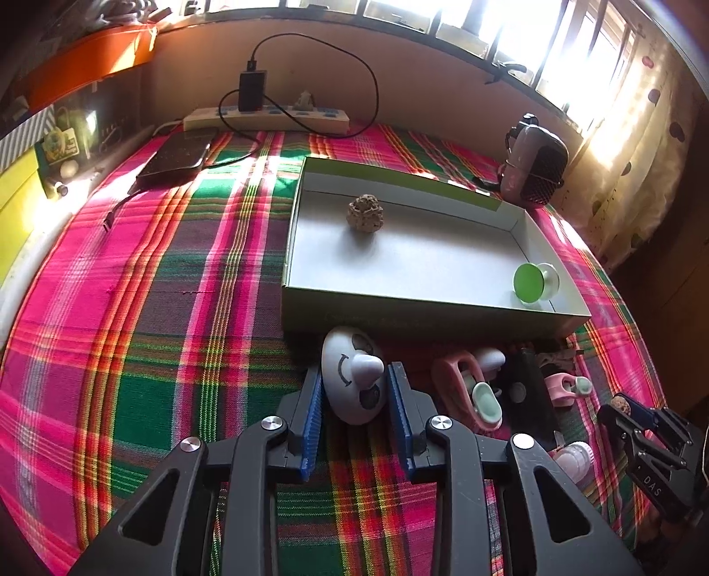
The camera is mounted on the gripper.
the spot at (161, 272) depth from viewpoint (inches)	5.8
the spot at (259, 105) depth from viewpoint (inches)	12.6
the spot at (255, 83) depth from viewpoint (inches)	11.2
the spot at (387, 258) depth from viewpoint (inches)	7.7
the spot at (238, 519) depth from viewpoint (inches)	1.6
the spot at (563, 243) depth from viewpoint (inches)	12.9
